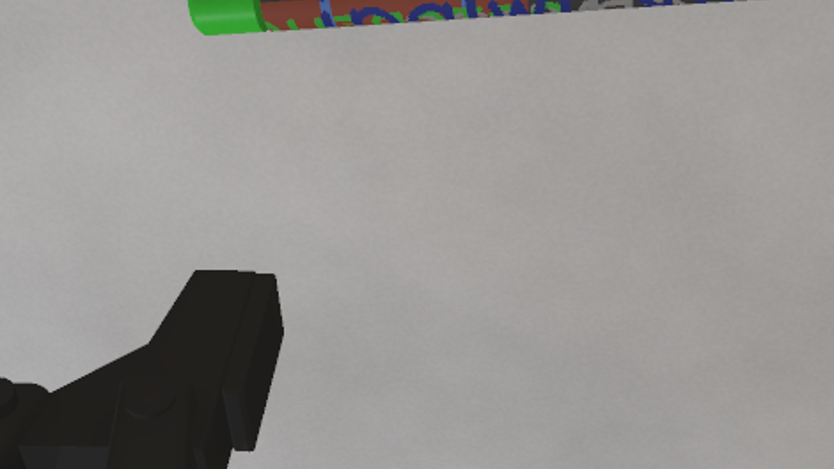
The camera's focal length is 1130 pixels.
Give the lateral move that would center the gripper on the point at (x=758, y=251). 3.2 centimetres right.
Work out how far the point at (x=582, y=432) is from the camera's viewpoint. 22.8 centimetres.
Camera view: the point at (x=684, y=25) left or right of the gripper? Right.
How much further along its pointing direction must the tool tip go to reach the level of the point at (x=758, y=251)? 6.0 centimetres.
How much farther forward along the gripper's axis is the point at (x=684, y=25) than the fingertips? 6.0 centimetres.
